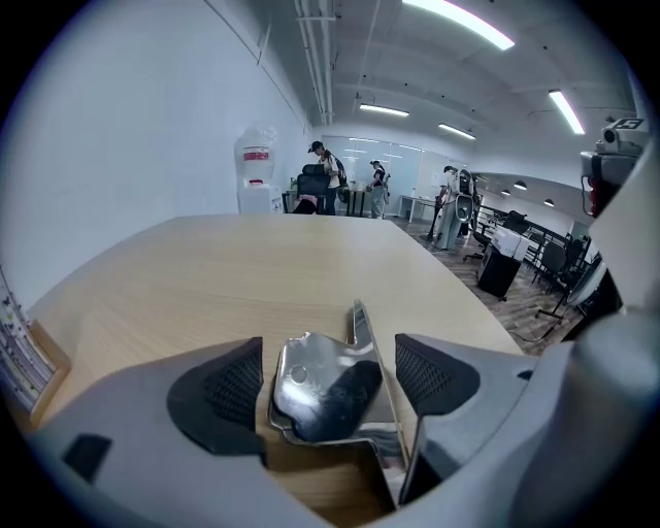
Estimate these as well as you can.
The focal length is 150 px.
So which is further, the point at (244, 311) or the point at (436, 291)? the point at (436, 291)
So which is further, the point at (275, 142) or the point at (296, 159)? the point at (296, 159)
So which is further, the point at (369, 126) or the point at (400, 240)? the point at (369, 126)
how far away is the point at (470, 208) from the camera in this shot
A rough figure will do. Don't use digits. two hundred eighteen centimetres
Roughly how far is the point at (400, 240) from the point at (470, 208) in the actual scene? A rough figure will do. Don't use digits. three hundred five centimetres
